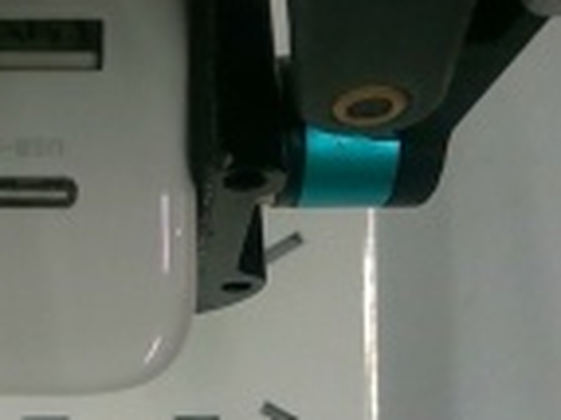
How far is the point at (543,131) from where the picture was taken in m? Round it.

0.19

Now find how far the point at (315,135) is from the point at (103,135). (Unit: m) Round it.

0.02

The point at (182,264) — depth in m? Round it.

0.09

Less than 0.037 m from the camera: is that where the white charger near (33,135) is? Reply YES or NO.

NO

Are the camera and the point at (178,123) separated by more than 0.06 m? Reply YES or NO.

YES

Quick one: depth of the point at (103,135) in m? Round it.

0.09

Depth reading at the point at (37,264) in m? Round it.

0.09

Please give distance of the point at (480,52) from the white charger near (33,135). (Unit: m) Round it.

0.05

